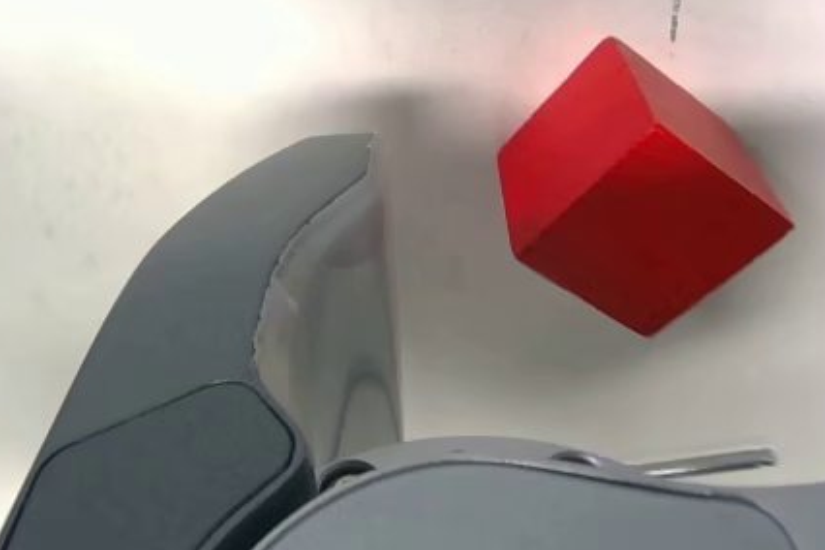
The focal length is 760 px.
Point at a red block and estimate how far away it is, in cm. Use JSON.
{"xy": [638, 198], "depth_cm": 13.2}
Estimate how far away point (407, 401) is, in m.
0.237
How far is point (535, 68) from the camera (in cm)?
17.1
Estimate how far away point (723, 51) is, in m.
0.167
